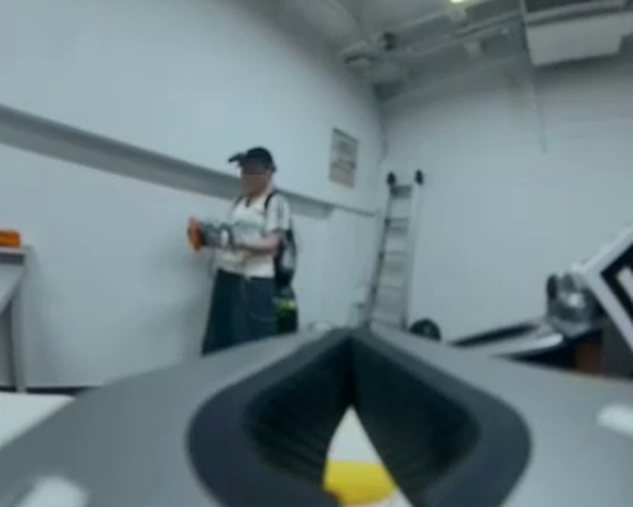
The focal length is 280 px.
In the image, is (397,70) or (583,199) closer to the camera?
(583,199)

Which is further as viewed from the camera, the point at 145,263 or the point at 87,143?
the point at 145,263

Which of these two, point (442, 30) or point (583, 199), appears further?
point (442, 30)

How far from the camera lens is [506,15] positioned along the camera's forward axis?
5.130 ft

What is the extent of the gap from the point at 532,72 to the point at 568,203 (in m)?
1.36

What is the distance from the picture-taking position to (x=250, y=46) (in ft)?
5.84

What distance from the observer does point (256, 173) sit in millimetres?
1543

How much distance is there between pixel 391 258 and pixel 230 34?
2592 millimetres

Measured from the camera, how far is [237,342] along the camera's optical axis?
149.2cm

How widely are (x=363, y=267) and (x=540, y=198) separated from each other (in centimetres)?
194.7

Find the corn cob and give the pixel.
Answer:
(357, 476)

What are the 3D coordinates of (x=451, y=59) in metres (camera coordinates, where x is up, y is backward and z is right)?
(2.177, -2.490, 1.531)

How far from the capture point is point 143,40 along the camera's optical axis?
4.168 feet

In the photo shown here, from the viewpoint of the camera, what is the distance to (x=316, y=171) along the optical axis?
2467mm

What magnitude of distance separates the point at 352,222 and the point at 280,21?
2080 mm

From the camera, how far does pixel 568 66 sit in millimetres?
1711

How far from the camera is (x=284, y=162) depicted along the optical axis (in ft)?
7.22

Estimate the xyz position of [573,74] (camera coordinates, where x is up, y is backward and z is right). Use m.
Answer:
(1.605, -1.690, 2.468)
